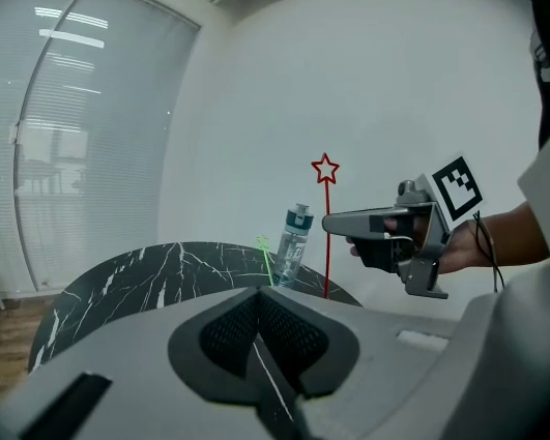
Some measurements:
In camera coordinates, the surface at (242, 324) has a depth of 8.5 centimeters.
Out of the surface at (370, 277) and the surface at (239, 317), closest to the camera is the surface at (239, 317).
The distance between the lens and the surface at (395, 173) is 52.0 centimeters.
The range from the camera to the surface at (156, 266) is 39.2 centimeters.
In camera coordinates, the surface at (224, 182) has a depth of 86.7 centimeters.
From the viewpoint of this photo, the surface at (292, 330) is 7.6 centimeters away.
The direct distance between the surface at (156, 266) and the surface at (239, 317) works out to 46.3 centimeters.
